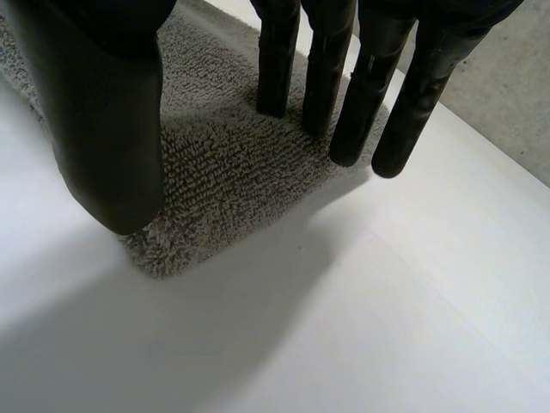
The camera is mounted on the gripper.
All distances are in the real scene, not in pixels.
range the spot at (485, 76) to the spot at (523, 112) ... 9.2cm
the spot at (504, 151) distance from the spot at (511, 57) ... 16.2cm
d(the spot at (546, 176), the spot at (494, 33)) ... 26.8cm
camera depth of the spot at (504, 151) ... 62.3cm
